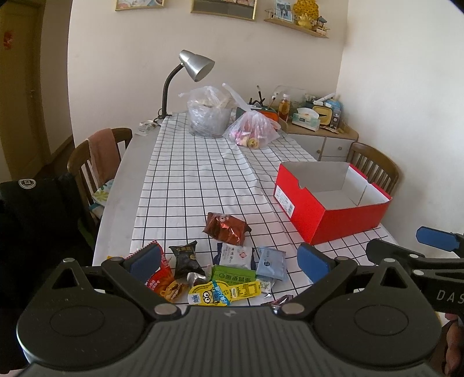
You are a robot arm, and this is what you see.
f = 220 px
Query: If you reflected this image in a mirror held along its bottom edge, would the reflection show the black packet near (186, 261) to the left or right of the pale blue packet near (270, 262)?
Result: Left
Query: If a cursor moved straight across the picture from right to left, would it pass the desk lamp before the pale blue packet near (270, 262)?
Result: No
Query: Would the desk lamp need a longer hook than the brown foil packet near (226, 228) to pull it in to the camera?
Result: Yes
